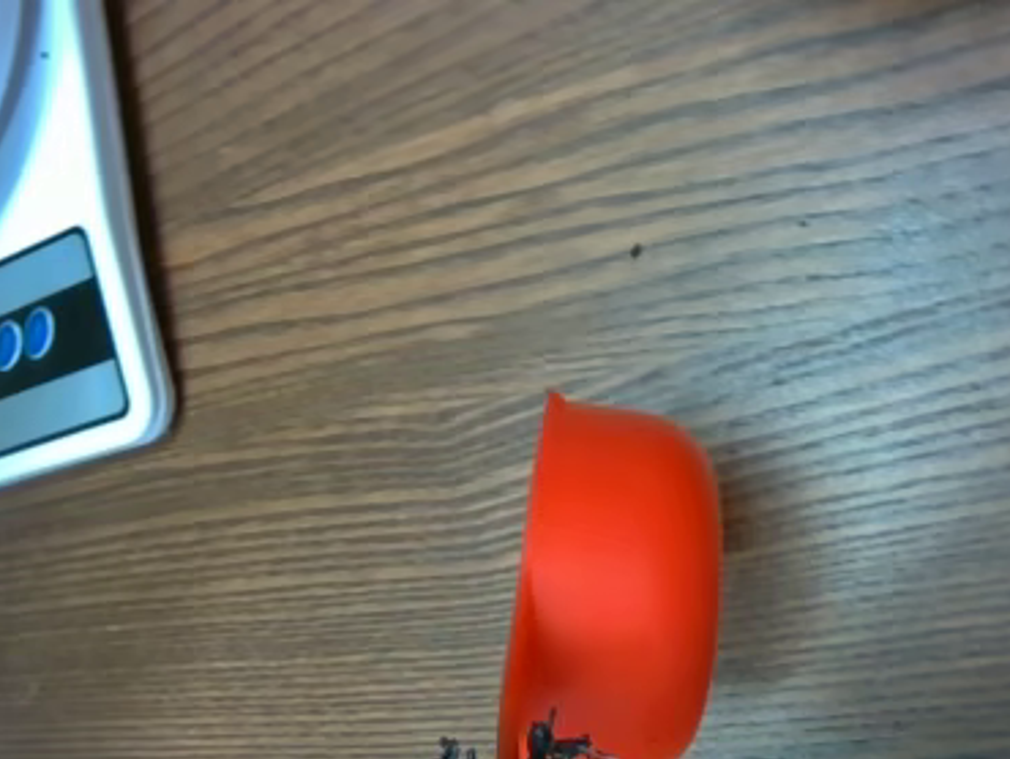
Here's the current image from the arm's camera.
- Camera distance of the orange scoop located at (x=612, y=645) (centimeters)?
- 12.0 centimeters
